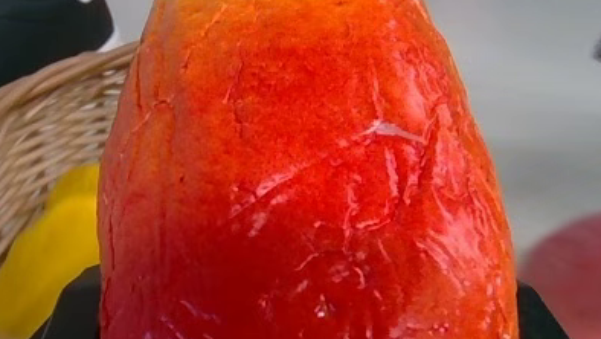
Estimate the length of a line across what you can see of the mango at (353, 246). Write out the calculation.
Physical size ≈ 4.5 cm
Endpoints: (101, 246), (511, 246)
Size in pixels = 511 − 101 = 410 px
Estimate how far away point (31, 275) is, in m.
0.226
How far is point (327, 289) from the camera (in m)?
0.055
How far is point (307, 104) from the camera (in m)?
0.061
